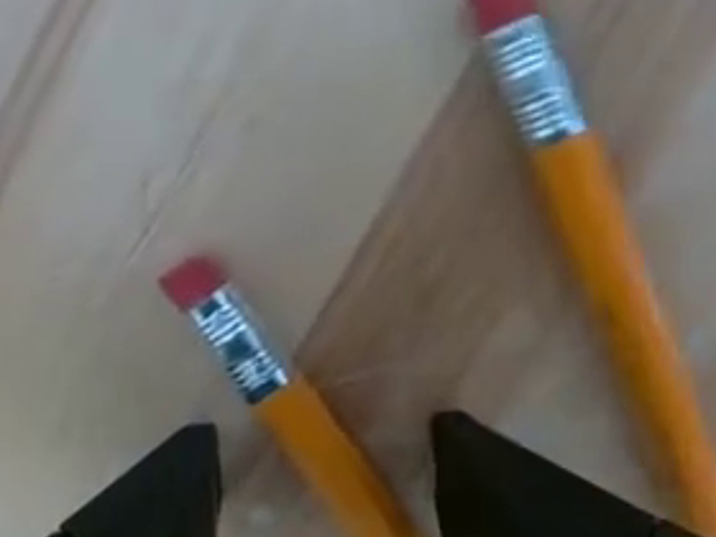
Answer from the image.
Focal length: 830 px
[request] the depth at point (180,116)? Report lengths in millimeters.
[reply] 76 mm
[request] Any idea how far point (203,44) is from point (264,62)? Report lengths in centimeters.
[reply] 0.6 cm
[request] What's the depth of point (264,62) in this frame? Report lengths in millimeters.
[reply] 75 mm
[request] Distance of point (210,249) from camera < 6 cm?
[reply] no
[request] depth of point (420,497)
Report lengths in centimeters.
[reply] 8.6 cm
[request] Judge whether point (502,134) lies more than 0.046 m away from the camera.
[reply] yes
